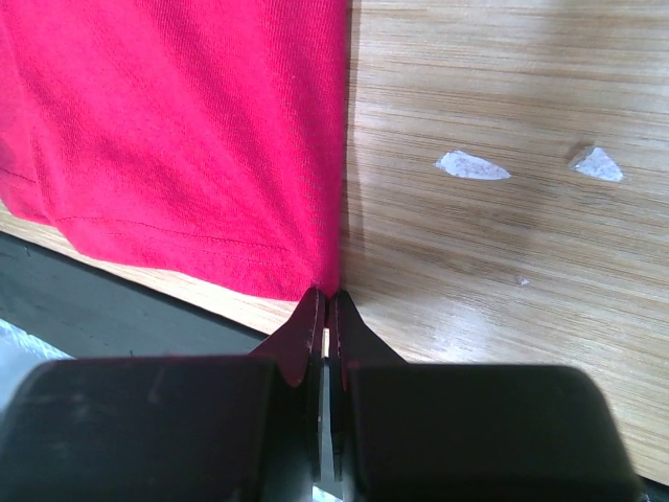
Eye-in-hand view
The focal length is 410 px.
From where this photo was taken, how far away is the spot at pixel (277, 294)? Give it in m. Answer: 0.159
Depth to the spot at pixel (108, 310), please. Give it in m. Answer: 0.245
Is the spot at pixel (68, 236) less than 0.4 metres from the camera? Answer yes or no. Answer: Yes.
